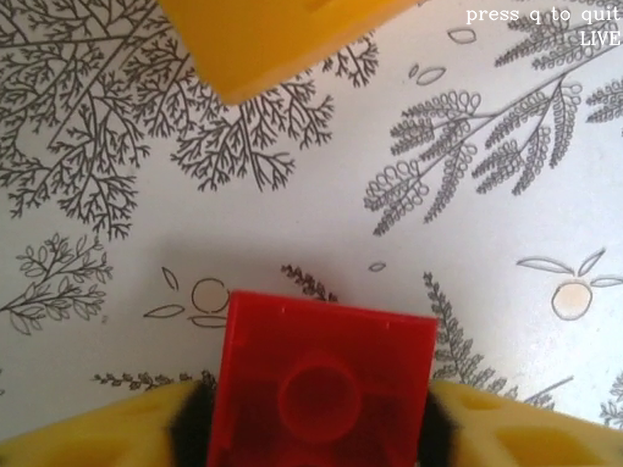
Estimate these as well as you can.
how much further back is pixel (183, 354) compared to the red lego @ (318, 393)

approximately 2.1 cm

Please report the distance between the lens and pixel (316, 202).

approximately 9.5 cm

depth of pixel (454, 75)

approximately 9.5 cm

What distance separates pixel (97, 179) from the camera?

approximately 9.2 cm

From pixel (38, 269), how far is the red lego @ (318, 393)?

approximately 6.0 cm

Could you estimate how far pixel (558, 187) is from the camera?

approximately 9.7 cm

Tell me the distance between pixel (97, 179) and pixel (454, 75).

approximately 7.4 cm

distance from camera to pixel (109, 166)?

approximately 9.2 cm

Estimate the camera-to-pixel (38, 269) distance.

approximately 9.2 cm

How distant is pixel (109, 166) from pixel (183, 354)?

approximately 4.0 cm

